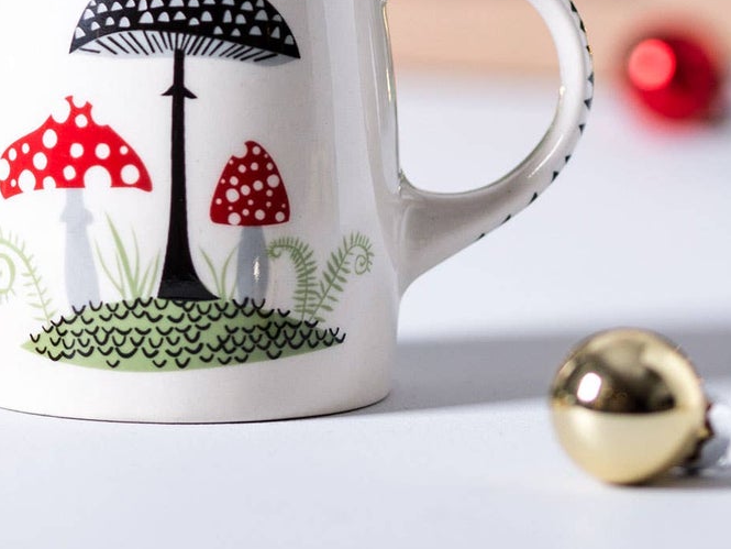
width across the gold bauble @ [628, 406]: 1 inch.
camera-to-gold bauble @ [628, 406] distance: 19 inches.
